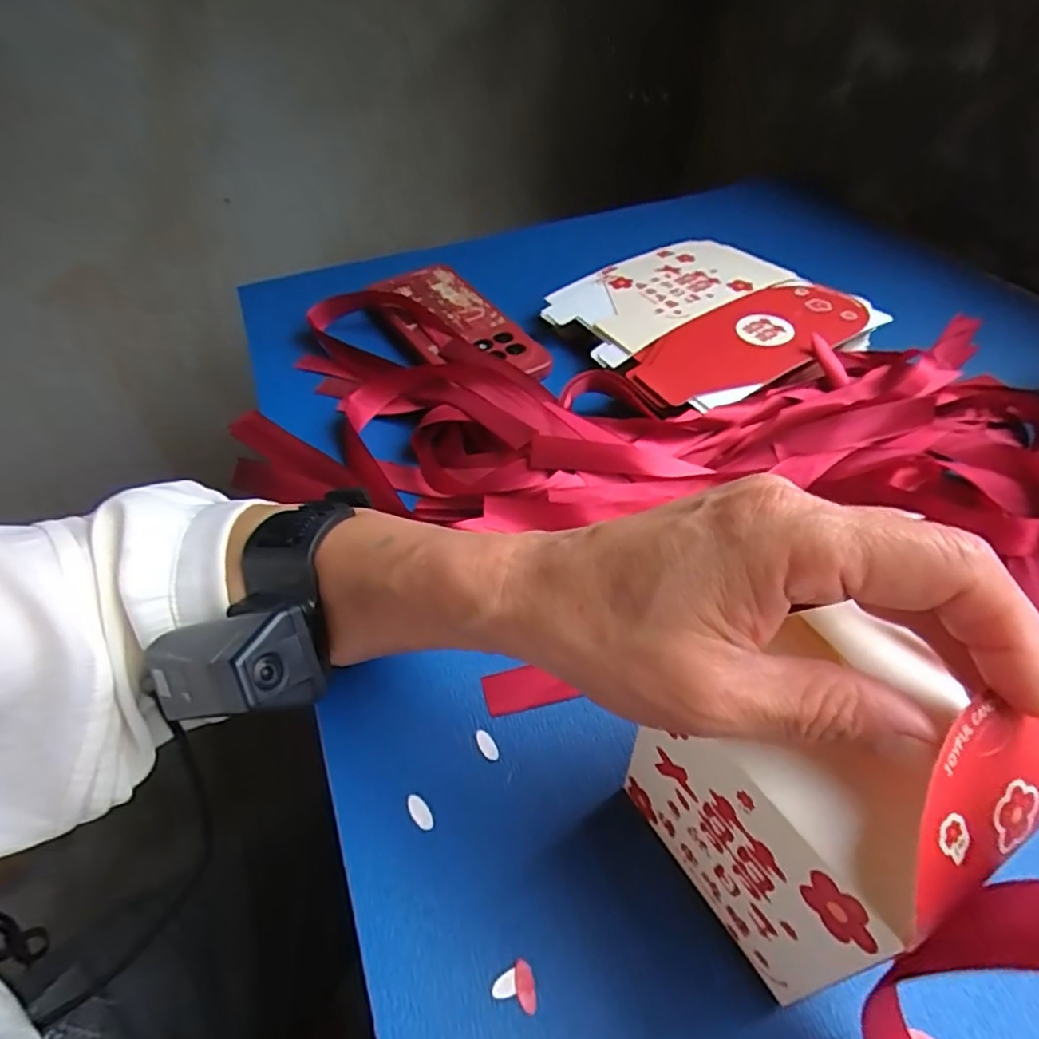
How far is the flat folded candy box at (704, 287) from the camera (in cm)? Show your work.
Opposite edges: (542, 311), (890, 320)
Physical span ≈ 24.9 cm
Span in the image = √((890 − 542)² + (320 − 311)²) = 348 px
Focal length ≈ 600 px
Distance from the camera = focal length × physical span / span in the image = 600 × 24.9 / 348 = 42.9 cm
